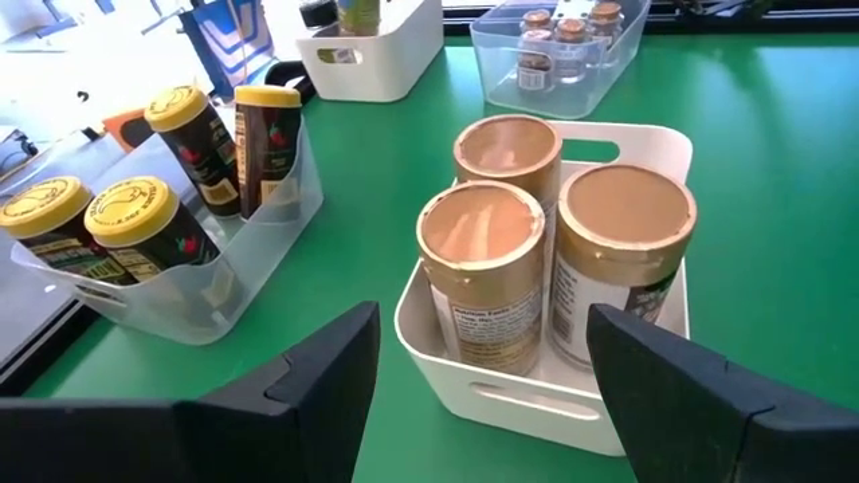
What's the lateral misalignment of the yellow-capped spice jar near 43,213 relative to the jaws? Around 24.9 cm left.
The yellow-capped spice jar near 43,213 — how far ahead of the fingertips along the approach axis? 15.6 cm.
